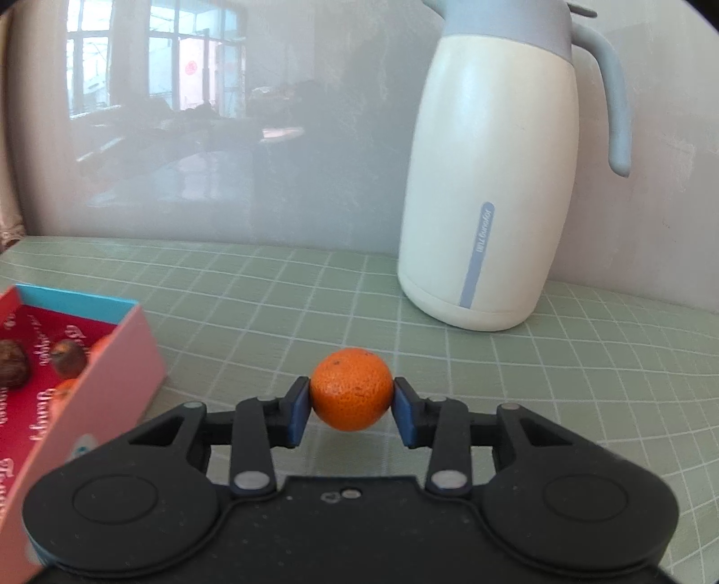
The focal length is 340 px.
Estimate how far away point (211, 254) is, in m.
0.332
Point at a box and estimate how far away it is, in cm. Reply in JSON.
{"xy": [113, 392], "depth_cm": 13.9}
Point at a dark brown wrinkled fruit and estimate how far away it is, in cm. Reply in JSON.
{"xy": [68, 357], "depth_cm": 16.8}
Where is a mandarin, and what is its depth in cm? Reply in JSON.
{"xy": [350, 386], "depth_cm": 11.5}
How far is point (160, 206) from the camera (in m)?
0.378
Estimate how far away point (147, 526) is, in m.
0.038
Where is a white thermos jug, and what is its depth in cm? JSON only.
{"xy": [493, 167], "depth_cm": 18.2}
